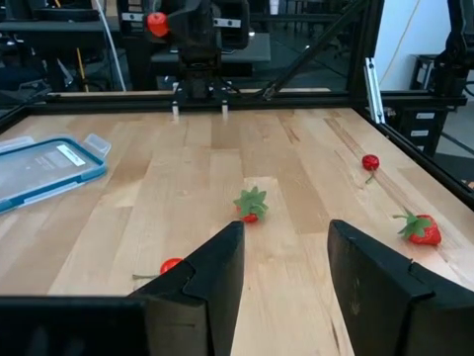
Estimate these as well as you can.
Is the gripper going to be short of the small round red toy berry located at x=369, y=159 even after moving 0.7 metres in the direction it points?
nope
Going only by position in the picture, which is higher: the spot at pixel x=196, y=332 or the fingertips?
the fingertips
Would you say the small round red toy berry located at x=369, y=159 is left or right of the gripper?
right
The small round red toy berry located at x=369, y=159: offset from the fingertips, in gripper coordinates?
right 0.159 metres, then down 0.079 metres, then forward 0.371 metres
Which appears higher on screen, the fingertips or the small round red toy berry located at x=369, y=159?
the small round red toy berry located at x=369, y=159
